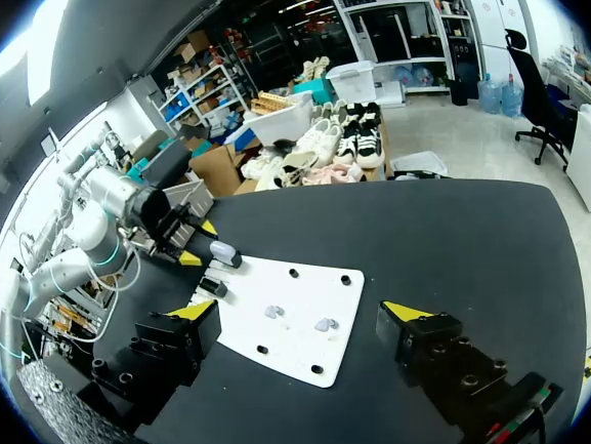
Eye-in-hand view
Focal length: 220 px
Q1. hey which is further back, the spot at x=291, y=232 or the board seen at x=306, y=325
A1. spot at x=291, y=232

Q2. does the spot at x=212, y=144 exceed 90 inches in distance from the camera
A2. Yes

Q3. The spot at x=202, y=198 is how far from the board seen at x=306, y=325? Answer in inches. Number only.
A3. 18.2

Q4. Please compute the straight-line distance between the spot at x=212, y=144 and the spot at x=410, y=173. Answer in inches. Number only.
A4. 126.4

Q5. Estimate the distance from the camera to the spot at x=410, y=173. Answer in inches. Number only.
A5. 45.7

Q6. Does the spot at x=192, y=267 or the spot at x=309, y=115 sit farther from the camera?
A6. spot at x=309, y=115

